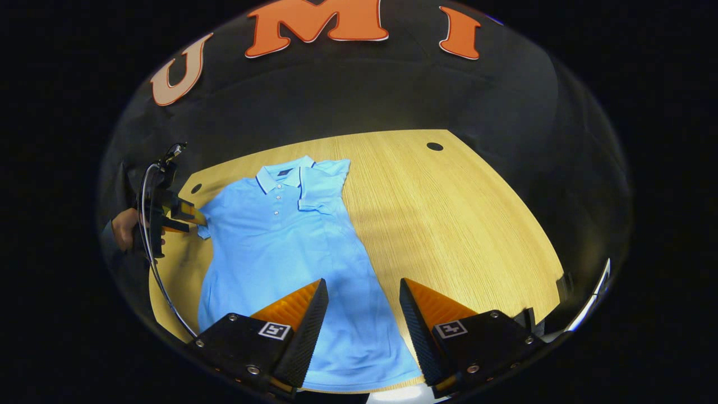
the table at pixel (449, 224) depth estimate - 297 millimeters
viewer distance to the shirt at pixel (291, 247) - 279 millimeters
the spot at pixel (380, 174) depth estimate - 413 millimeters
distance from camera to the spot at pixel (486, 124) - 479 millimeters
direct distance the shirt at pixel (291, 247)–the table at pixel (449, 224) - 278 millimeters
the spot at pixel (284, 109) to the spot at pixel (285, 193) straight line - 303 millimeters
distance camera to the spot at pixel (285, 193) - 382 millimeters
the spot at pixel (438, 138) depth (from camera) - 541 millimeters
